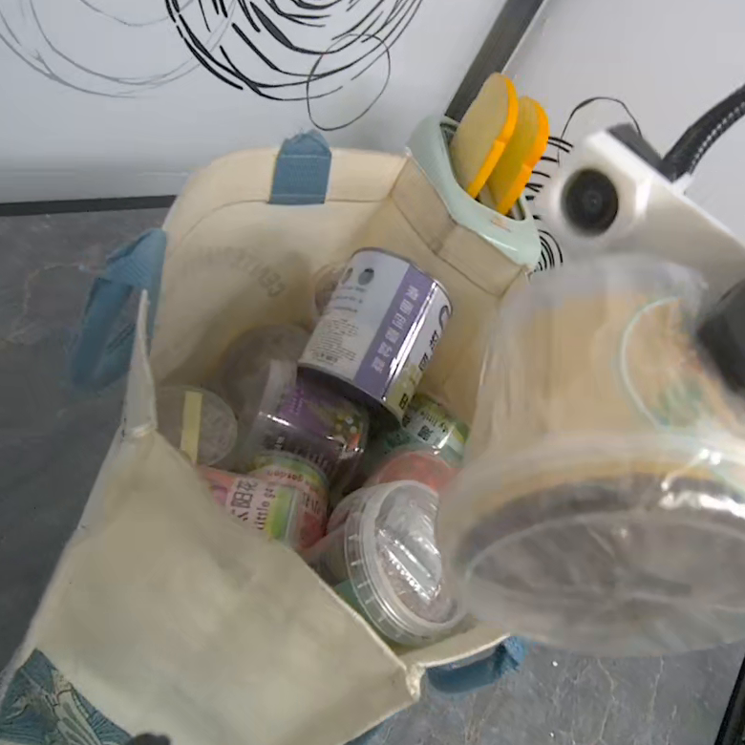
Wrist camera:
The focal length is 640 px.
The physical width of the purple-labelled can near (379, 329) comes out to 7.1cm.
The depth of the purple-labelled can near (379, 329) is 38.2cm.
